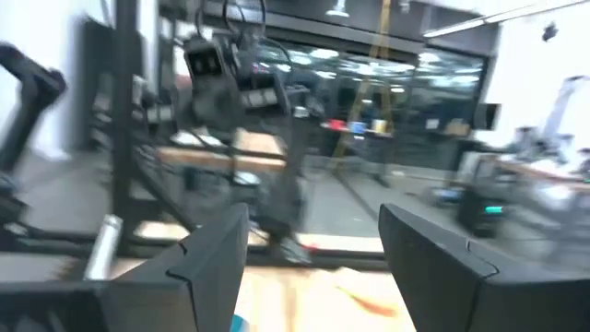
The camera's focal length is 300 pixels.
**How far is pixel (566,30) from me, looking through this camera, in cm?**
368.2

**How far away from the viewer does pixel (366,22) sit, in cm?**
458.7

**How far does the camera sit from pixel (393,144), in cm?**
497.9

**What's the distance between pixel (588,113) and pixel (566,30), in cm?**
112.1

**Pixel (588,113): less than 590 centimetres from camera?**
yes

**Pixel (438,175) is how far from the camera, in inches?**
199.6

